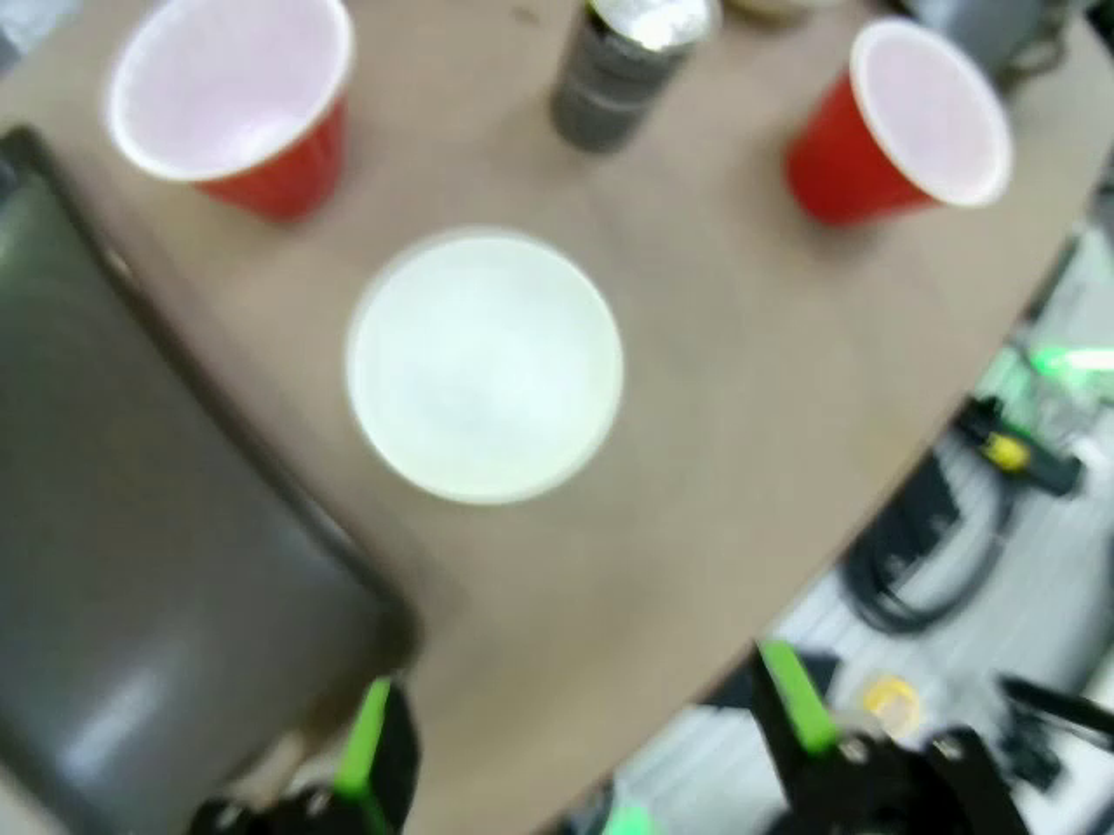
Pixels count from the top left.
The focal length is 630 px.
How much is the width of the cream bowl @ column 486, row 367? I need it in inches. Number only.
4.2
